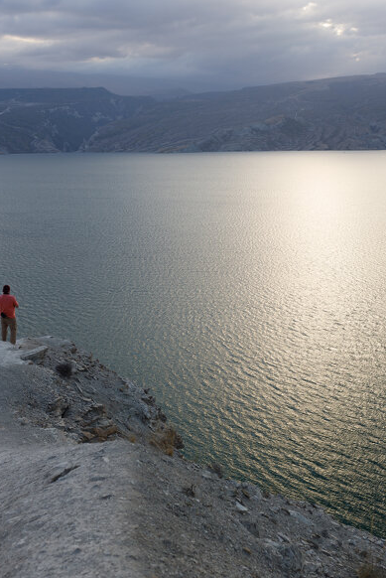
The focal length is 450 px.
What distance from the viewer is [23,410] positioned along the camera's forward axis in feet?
65.7

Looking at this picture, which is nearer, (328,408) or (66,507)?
(66,507)

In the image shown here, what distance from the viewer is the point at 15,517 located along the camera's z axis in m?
11.7

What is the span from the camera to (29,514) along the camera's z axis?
1169cm

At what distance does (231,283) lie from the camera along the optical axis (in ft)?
159

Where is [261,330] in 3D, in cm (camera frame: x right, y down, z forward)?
(553, 330, 3686)

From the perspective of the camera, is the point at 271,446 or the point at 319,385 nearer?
the point at 271,446

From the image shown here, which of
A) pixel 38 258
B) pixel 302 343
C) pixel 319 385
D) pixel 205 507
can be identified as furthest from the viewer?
pixel 38 258

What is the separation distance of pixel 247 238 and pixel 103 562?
62.4 meters

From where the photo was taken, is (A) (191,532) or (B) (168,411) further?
(B) (168,411)

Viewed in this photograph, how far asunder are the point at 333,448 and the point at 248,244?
44904 millimetres

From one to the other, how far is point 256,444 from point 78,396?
946 centimetres

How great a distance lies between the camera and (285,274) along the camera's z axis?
51.8 metres

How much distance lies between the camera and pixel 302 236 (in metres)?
71.3

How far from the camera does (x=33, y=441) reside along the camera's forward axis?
1761 centimetres

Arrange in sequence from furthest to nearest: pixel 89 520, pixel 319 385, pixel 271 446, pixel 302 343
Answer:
pixel 302 343
pixel 319 385
pixel 271 446
pixel 89 520

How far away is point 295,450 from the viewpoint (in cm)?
2344

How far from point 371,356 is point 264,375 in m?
8.34

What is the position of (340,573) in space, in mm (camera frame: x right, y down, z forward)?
(4467, 8584, 14284)

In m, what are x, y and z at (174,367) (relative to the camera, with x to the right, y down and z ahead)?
(-1.32, 5.42, 31.42)

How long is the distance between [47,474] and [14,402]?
776cm

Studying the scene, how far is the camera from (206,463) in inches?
883

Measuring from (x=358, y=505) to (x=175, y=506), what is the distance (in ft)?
35.5
